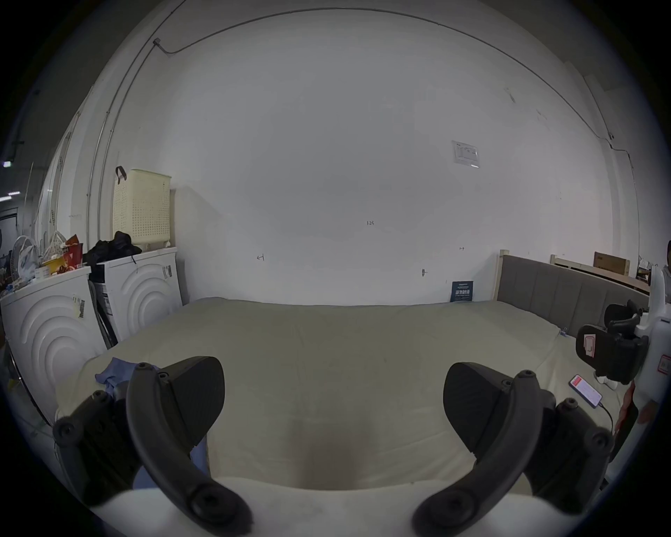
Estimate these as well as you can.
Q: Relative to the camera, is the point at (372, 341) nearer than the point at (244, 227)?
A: Yes.
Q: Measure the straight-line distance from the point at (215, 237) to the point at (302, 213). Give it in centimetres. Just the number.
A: 59.5
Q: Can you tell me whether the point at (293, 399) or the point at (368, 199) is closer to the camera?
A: point at (293, 399)
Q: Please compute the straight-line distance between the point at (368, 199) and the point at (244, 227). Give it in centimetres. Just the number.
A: 74.6
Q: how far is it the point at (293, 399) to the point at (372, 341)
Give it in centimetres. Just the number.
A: 38.0
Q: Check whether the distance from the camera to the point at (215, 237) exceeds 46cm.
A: Yes.
